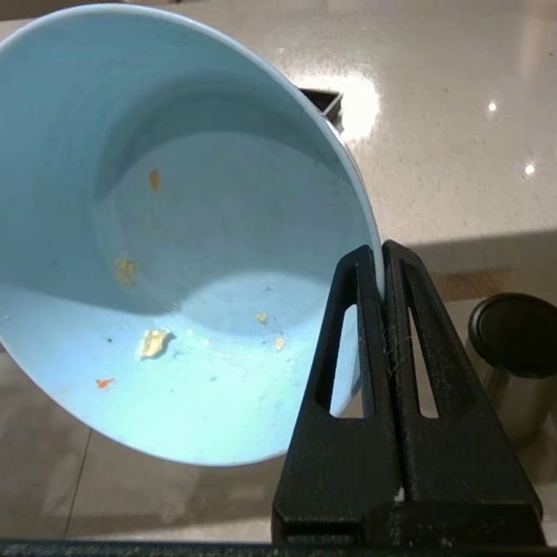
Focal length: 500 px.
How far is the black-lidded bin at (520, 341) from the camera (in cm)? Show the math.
Actual span ≈ 24.5 cm
Endpoints: (499, 295), (551, 406)
Apparent span = √((551 - 499)² + (406 - 295)²) = 123 px
Distance from the camera = focal length · actual span / apparent span = 500 · 24.5 / 123 = 99.6 cm
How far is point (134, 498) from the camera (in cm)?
109.9
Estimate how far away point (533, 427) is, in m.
1.056
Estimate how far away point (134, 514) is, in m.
1.076
